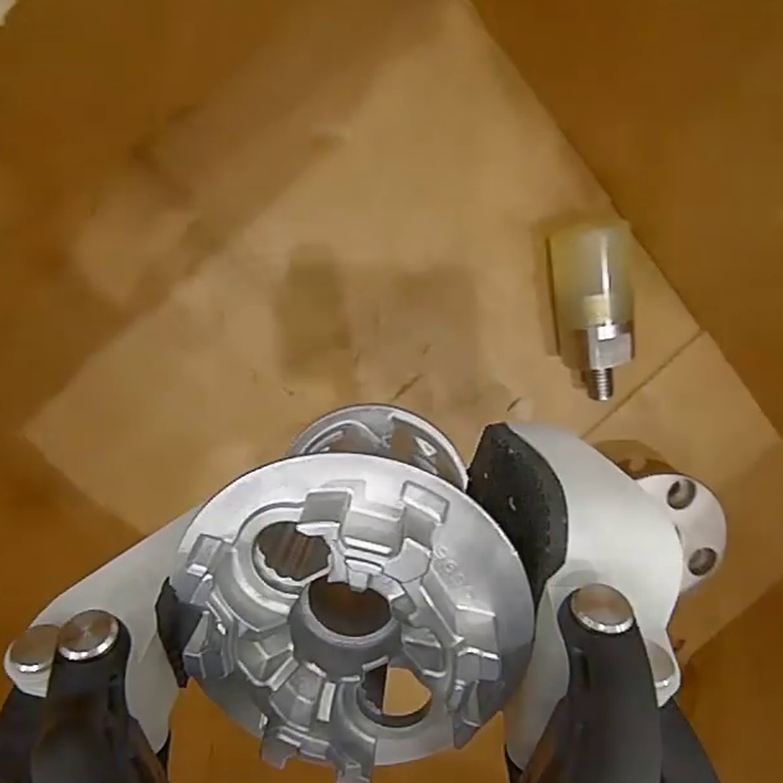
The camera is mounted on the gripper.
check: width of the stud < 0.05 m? yes
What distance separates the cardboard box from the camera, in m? 0.13 m
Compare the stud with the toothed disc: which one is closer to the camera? the toothed disc
